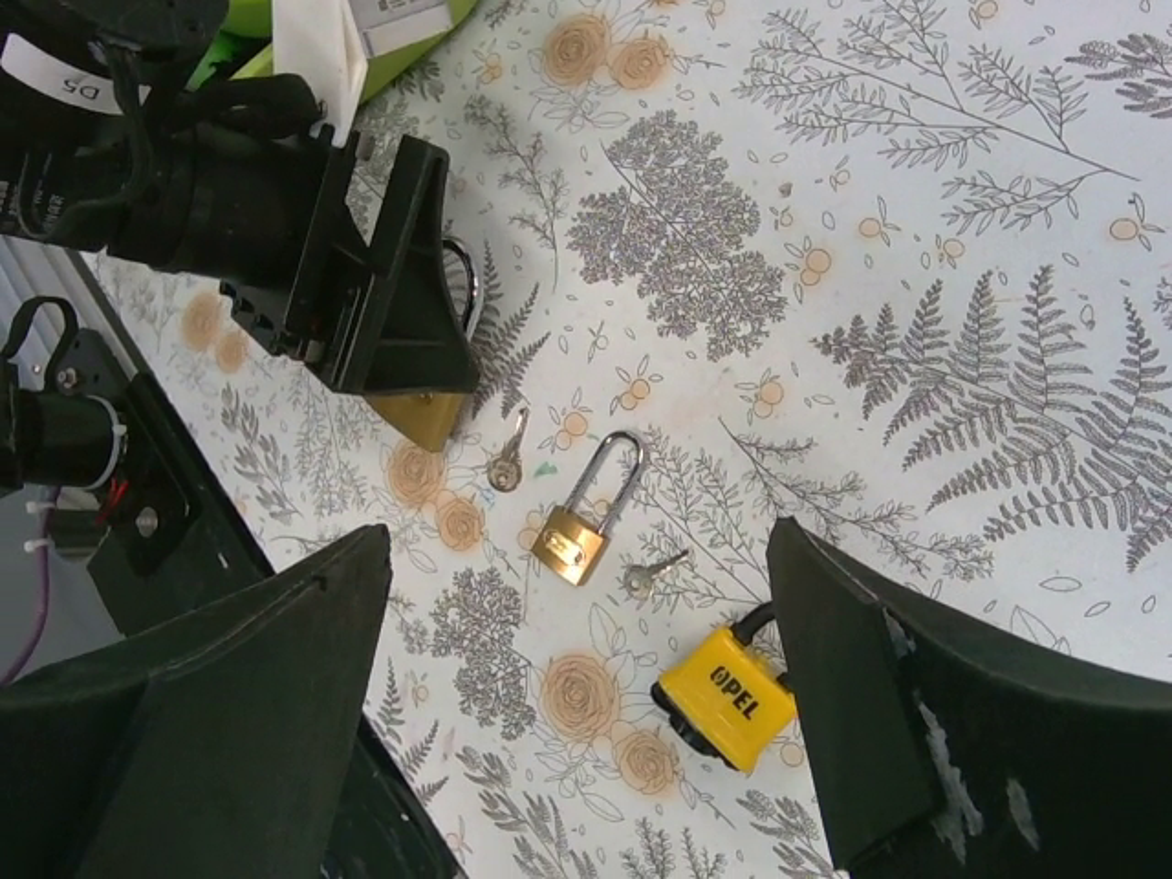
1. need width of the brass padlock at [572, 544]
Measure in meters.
0.026 m
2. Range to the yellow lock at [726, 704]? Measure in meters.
0.277 m
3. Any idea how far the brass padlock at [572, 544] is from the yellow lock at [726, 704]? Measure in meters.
0.097 m
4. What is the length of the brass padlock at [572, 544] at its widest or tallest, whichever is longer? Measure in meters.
0.073 m
